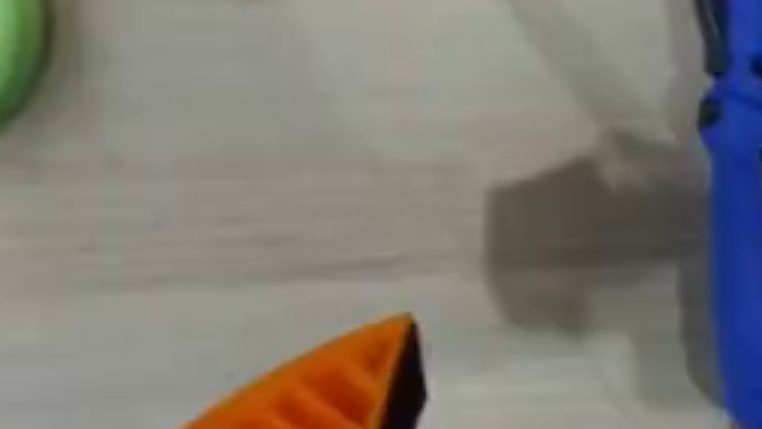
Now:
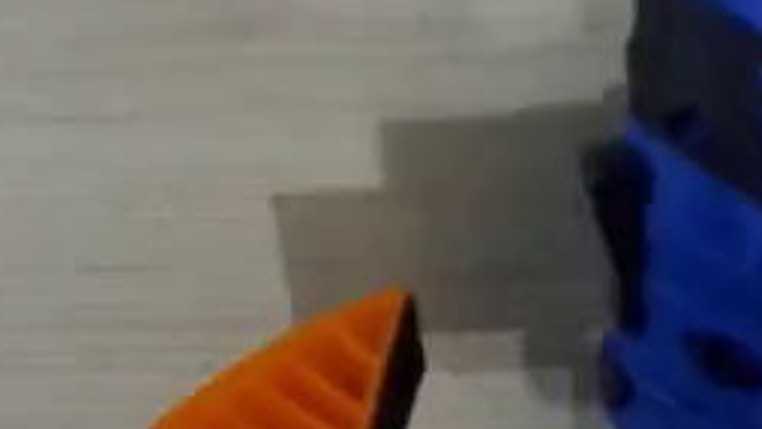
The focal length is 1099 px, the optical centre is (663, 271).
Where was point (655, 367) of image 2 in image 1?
[735, 90]
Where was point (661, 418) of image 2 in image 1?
[739, 123]
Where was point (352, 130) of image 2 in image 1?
out of view
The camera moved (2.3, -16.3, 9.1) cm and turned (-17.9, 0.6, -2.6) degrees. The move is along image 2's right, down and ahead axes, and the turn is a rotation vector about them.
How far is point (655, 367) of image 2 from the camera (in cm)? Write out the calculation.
In image 1: (735, 90)
Lens distortion: small
Without the rotation = (735, 90) rotated by (17.9, -0.6, 2.6) degrees = (748, -291)
Shift in y = -291 - 367 = -658 px
Pixels from centre = -291 - 271 = -562 px
Depth = (focal length · move down - pixels from centre · move ahead) / shift = (1099 · (-16.3) - (-562) · 9.1) / (-658) = (-17913.7 - (-5114.2)) / (-658) = -12799.5 / (-658) = 19.5 cm
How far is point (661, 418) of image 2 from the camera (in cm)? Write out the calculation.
In image 1: (739, 123)
Lens distortion: small
Without the rotation = (739, 123) rotated by (17.9, -0.6, 2.6) degrees = (750, -251)
Shift in y = -251 - 418 = -669 px
Pixels from centre = -251 - 271 = -522 px
Depth = (focal length · move down - pixels from centre · move ahead) / shift = (1099 · (-16.3) - (-522) · 9.1) / (-669) = (-17913.7 - (-4750.2)) / (-669) = -13163.5 / (-669) = 19.7 cm
